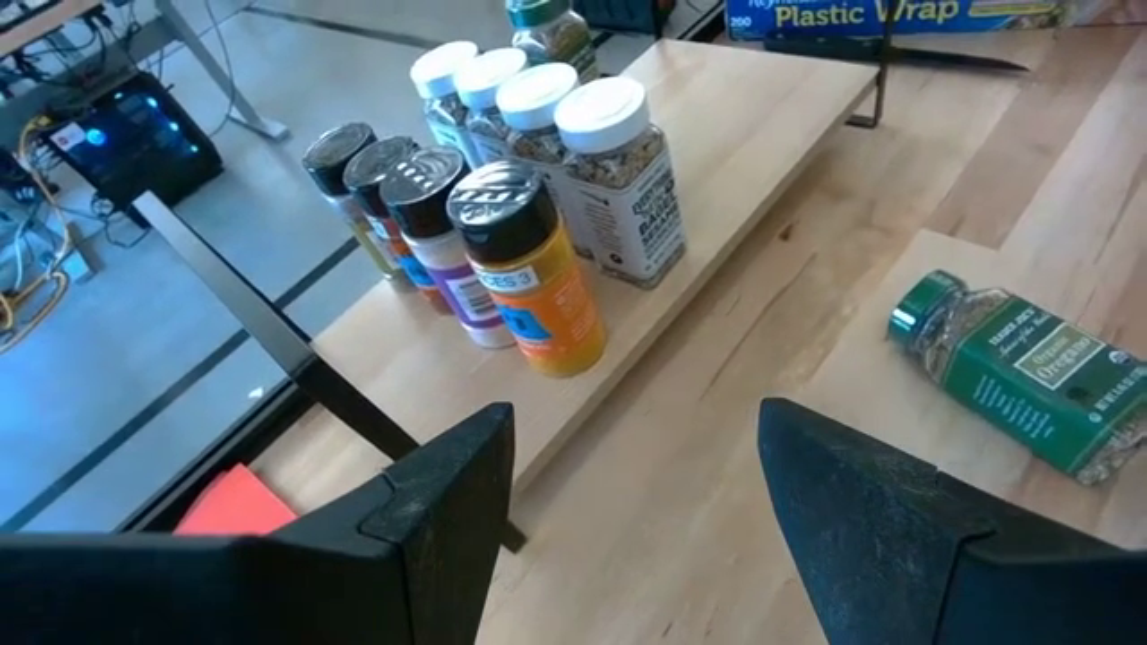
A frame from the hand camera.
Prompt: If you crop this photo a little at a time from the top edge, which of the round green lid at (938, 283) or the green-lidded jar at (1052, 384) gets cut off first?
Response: The round green lid.

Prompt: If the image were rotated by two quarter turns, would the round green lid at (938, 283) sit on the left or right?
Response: Left.

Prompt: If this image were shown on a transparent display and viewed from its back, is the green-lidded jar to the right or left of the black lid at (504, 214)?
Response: Left.

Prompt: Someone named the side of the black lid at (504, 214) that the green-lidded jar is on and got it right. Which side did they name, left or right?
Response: Right.

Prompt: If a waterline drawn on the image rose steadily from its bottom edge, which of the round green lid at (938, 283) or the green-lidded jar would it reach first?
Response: The green-lidded jar.

